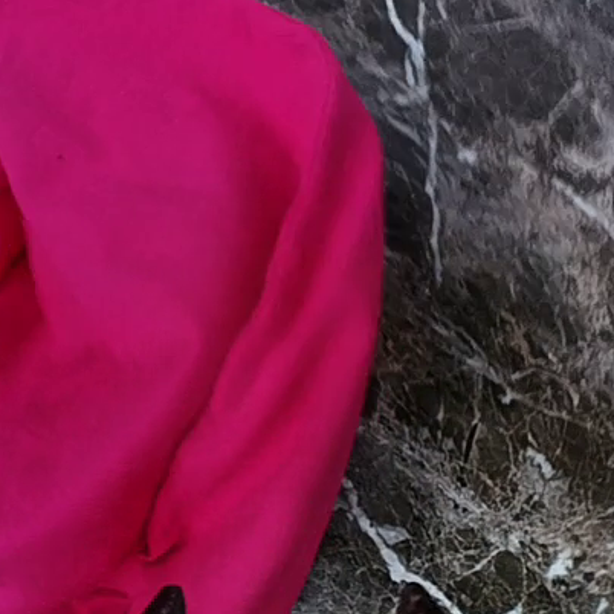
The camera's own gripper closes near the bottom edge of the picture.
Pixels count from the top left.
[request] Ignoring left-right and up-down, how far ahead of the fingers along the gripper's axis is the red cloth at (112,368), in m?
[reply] The red cloth at (112,368): 0.101 m.
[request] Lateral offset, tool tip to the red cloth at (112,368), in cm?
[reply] Probably 6.6 cm left.
